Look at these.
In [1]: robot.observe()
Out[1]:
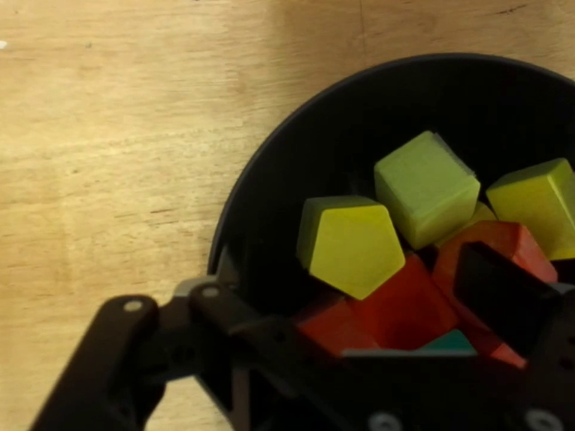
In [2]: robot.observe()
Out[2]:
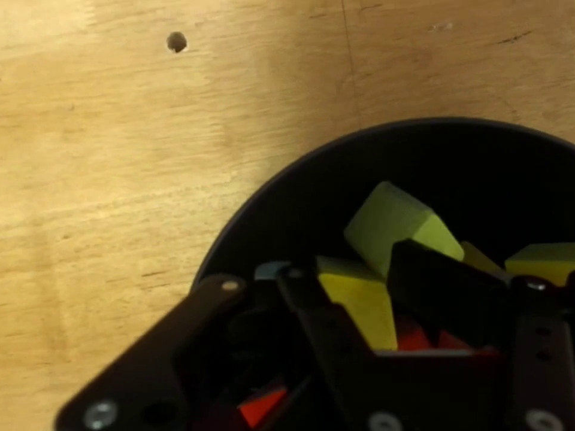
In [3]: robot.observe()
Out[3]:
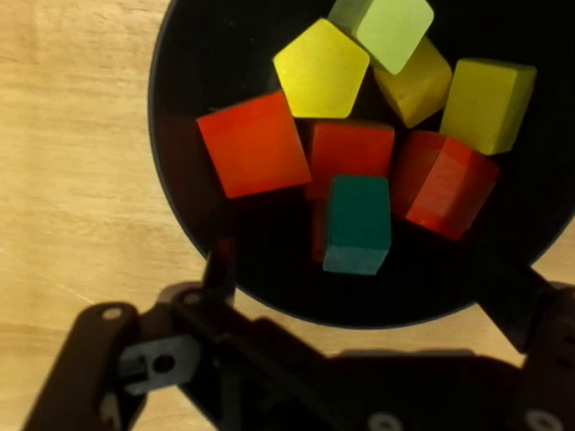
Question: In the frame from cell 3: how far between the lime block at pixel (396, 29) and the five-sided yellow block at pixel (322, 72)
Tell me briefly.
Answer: It's about 3.3 cm.

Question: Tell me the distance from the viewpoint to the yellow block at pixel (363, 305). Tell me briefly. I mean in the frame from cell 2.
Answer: I'd say 14.9 cm.

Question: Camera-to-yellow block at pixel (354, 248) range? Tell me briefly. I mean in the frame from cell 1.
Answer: That's 17.2 cm.

